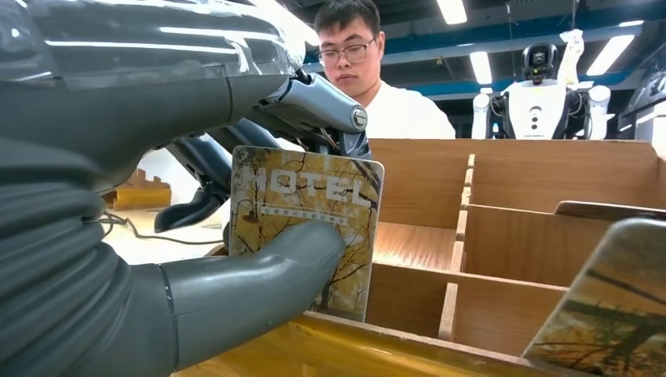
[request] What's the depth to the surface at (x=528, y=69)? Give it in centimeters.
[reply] Approximately 198.7 cm
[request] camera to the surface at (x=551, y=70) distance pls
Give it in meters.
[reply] Approximately 1.906 m
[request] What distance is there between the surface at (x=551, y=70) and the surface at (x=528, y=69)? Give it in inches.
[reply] Approximately 4.8 in
